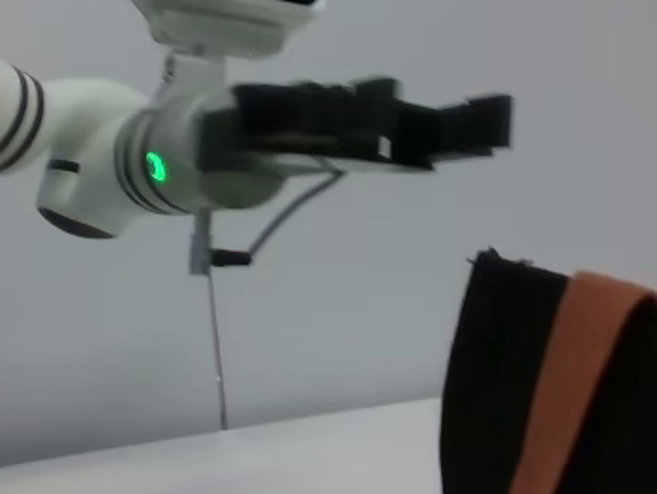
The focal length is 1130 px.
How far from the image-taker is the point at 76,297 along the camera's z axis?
2.660 feet

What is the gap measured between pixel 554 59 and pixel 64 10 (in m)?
0.377

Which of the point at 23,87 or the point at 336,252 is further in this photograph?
the point at 336,252

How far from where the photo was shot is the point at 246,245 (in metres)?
0.845

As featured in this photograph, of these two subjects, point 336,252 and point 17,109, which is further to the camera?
point 336,252

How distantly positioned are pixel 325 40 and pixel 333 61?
0.016m

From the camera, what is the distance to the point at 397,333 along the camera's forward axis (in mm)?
885

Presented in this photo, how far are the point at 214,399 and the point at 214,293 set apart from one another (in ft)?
0.260

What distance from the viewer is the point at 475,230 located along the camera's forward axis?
893mm

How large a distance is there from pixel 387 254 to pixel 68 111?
1.208 feet

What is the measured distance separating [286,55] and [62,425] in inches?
12.33

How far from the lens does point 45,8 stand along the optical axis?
2.532ft

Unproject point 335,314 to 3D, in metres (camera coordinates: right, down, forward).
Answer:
(0.005, 0.051, 0.867)

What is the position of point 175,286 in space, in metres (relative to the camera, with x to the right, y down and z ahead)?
(-0.112, 0.029, 0.829)

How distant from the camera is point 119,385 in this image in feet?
2.719

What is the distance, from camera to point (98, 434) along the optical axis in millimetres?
828

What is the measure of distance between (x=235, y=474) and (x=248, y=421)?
3.35 inches

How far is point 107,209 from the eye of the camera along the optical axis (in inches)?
22.12

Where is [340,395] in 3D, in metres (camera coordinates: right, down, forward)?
(0.009, 0.113, 0.878)

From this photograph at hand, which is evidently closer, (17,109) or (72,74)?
(17,109)

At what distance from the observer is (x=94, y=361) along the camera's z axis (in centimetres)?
82.1
